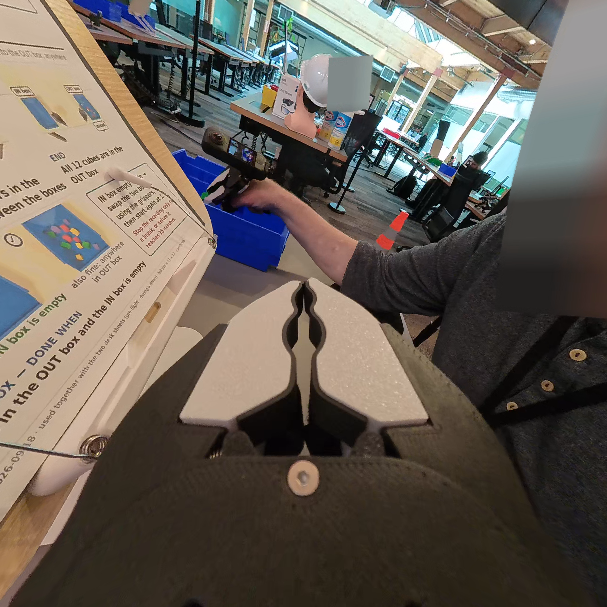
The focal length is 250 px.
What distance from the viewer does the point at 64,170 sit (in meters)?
0.16

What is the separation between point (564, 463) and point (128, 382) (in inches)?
15.16

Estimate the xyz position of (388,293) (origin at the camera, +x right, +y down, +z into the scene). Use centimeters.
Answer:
(17.7, -2.1, 52.8)

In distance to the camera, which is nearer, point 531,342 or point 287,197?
point 531,342

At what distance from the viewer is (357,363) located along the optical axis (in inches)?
3.09

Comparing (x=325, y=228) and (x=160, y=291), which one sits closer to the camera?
(x=160, y=291)

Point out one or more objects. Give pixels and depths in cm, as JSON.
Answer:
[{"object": "tilted instruction board", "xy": [98, 213], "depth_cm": 17.0}]

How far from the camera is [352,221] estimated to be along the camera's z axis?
3.18 metres

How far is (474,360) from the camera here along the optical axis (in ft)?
1.20

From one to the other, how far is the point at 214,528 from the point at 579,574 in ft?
1.24

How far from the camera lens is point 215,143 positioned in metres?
0.43

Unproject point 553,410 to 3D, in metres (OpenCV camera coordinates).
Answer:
(0.267, 0.115, 0.273)

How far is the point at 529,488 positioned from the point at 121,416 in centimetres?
38.5

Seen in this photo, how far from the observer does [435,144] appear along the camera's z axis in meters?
3.98

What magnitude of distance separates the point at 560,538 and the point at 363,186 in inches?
199.11

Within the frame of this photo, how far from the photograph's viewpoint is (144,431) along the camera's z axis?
61 mm

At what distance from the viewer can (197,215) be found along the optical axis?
0.27 m

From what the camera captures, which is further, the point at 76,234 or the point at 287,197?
the point at 287,197
